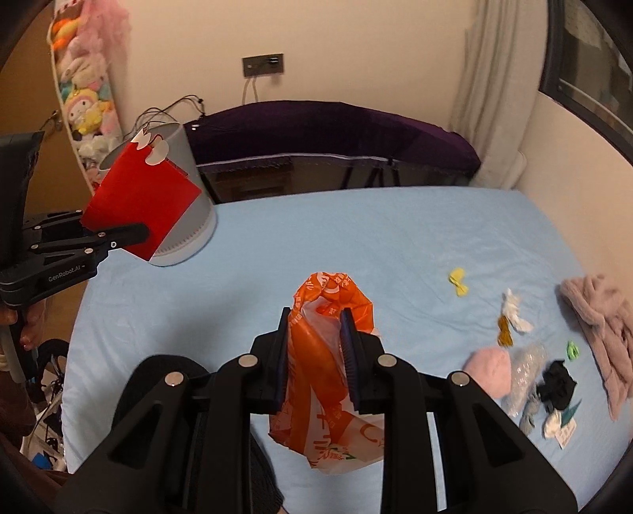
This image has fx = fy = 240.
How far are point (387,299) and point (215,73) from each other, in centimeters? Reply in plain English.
A string stretched from point (387,299) to point (215,73) would measure 103.7cm.
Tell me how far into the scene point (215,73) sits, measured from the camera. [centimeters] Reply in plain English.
Point (215,73) lies at roughly 73.2cm from the camera.
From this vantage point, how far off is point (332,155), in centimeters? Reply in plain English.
From the viewpoint of this photo, point (332,155) is 81.5cm away.
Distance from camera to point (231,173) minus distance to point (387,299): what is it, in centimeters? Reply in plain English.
Depth-wise, point (231,173) exceeds point (387,299) by 41.0cm.
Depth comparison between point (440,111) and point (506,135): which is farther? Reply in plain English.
Of the pair point (440,111) and point (506,135), the one farther out is point (440,111).
